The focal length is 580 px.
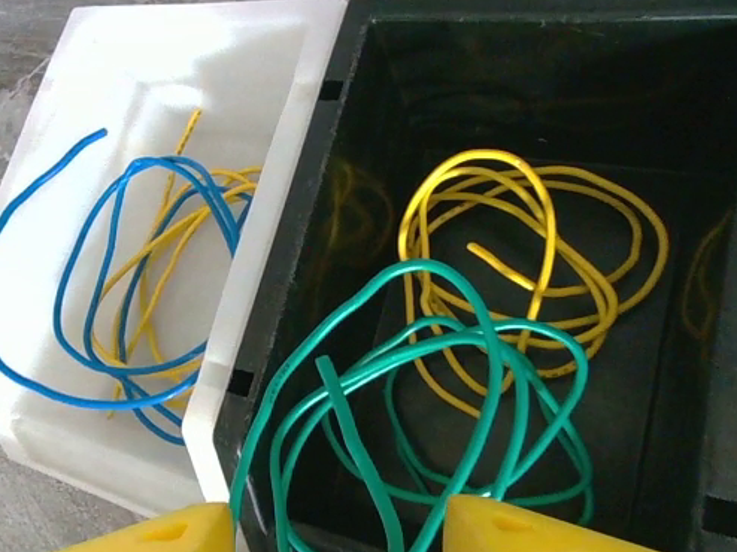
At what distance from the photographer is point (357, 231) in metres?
0.193

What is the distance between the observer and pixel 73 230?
231 millimetres

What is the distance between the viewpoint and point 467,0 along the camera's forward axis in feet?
0.566

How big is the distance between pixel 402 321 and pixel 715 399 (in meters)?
0.115

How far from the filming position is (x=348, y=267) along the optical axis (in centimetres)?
19.1

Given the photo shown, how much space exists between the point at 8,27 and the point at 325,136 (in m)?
0.328

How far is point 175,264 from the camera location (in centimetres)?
26.1

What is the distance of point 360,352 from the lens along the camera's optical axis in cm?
21.4

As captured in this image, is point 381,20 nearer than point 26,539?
Yes

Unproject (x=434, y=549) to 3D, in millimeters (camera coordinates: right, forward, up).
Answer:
(19, 168, -80)

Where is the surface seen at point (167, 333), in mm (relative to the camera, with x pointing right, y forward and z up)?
(-90, 255, -26)

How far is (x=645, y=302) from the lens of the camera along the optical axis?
19.9 cm

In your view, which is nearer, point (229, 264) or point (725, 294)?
point (725, 294)

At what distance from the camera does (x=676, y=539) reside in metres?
0.126

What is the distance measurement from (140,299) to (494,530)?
0.219m

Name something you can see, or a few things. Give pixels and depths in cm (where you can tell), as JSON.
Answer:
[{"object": "white bin", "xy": [152, 54], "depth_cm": 23.1}, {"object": "blue cable", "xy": [78, 306]}, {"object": "yellow cable", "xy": [534, 284]}, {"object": "green cable", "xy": [408, 403]}]

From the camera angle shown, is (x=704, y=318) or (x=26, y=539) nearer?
(x=704, y=318)

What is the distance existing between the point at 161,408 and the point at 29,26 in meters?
0.295
